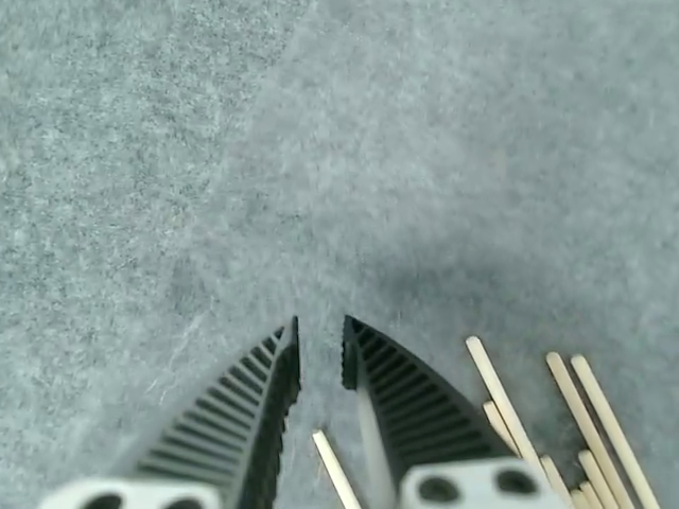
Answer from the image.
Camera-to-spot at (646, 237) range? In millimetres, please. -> Approximately 212 mm.
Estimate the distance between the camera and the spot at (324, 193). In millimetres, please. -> I'd estimate 209 mm.
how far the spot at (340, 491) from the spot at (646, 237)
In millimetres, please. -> Around 172 mm, point to point.
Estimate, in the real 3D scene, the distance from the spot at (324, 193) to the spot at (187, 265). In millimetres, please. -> Estimated: 66 mm.
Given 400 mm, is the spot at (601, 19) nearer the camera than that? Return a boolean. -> True
